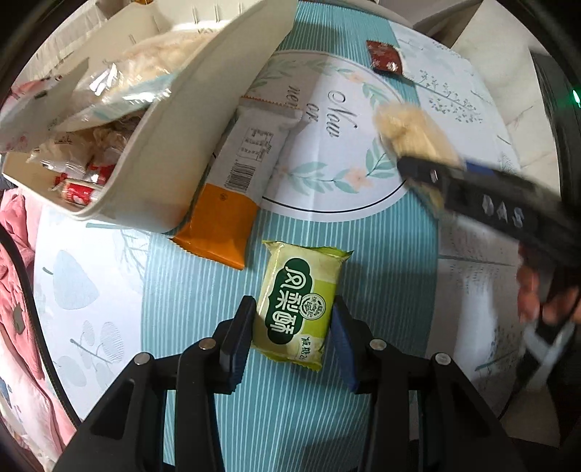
**Say the depth of the white bin at pixel (170, 145). Reply in plain English.**
It's roughly 8.4 cm from the lens.

**Which one is deeper in the image, the green pastry pack at pixel (298, 307) or the counter at pixel (203, 290)? Reply in plain English.**
The farther one is the counter.

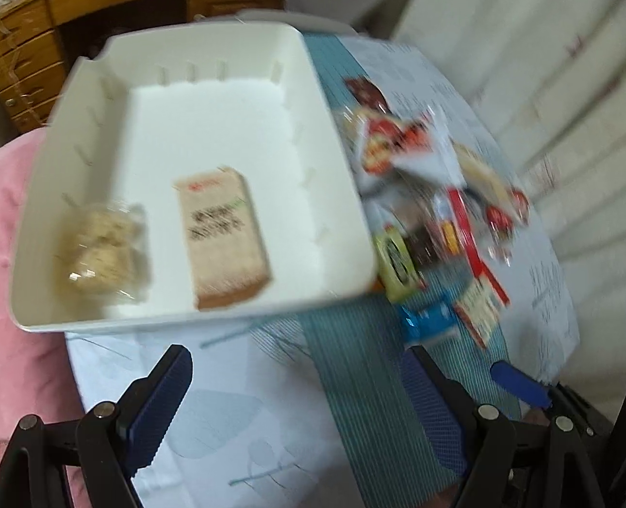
**Say the depth of the white bin at pixel (334, 212). Reply in plain English.**
It's roughly 23.5 cm from the lens.

**Which one is deeper in the image, the tan snack packet at pixel (222, 237) or the spot at pixel (415, 360)? Reply in plain English.**
The farther one is the tan snack packet at pixel (222, 237).

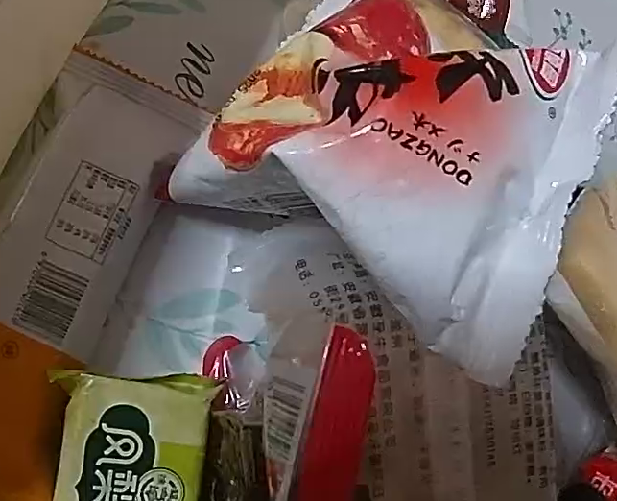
**Say the depth of the white-and-red snack packet at pixel (394, 168). Reply in plain English.**
It's roughly 12.0 cm from the lens.

**Which one is deeper in the image, the spot at pixel (480, 286) or the cream tray at pixel (68, 24)? Reply in plain English.**
The farther one is the cream tray at pixel (68, 24).

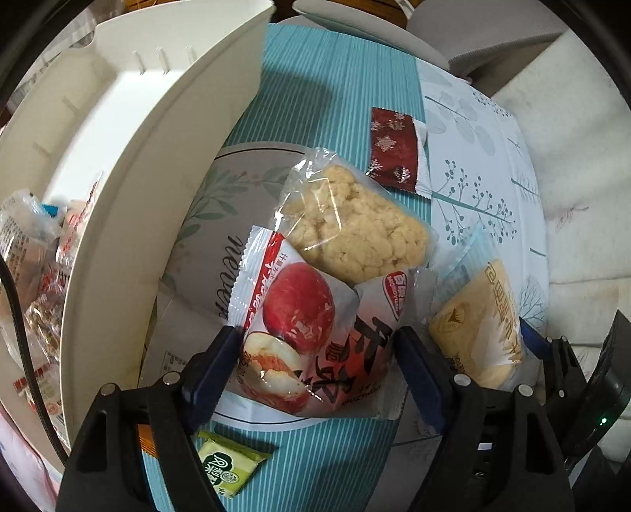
**Say the depth of the dark red sachet at pixel (394, 149). Reply in plain English.**
It's roughly 15.6 cm from the lens.

**Which one is deeper in the image, the round leaf-print mat at pixel (212, 220) or the white bin at pixel (158, 158)? Reply in plain English.**
The farther one is the round leaf-print mat.

